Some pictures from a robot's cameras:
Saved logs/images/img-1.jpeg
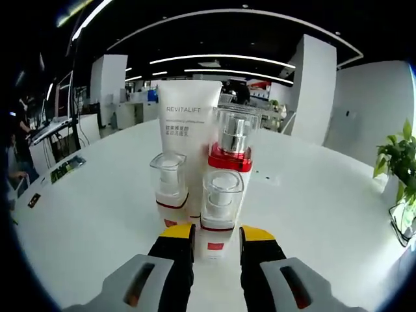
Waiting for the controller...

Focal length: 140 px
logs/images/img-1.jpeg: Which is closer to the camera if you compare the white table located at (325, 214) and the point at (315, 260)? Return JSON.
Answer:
{"result": "point at (315, 260)"}
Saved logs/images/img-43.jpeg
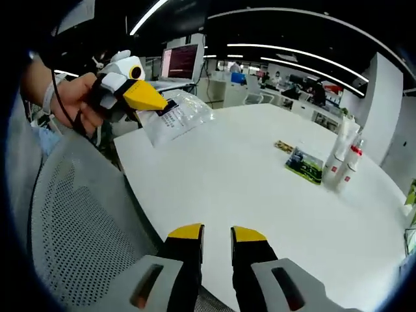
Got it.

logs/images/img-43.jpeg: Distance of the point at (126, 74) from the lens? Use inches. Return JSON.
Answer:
{"result_in": 5.6}
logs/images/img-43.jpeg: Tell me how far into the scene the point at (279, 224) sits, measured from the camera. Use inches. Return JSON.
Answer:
{"result_in": 7.8}
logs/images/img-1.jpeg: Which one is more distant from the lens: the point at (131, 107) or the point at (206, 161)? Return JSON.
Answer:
{"result": "point at (131, 107)"}
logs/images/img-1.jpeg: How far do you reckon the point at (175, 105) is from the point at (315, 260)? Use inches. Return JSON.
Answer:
{"result_in": 10.8}
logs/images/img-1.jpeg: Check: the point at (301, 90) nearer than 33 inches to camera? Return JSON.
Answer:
{"result": false}
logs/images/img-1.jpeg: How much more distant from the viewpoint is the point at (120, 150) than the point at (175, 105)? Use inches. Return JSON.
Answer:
{"result_in": 10.5}
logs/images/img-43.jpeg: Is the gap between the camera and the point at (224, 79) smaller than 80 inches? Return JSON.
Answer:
{"result": false}
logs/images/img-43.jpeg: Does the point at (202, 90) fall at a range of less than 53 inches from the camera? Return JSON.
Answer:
{"result": false}
